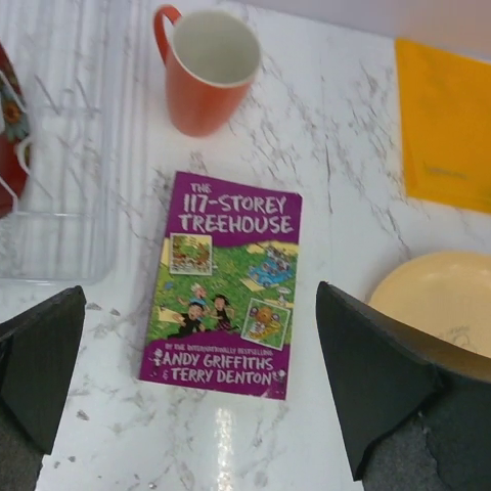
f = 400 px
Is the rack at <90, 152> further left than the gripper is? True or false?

true

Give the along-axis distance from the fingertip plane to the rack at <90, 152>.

9.8 inches

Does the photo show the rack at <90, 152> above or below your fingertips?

above

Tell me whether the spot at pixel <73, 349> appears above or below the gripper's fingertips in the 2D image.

below

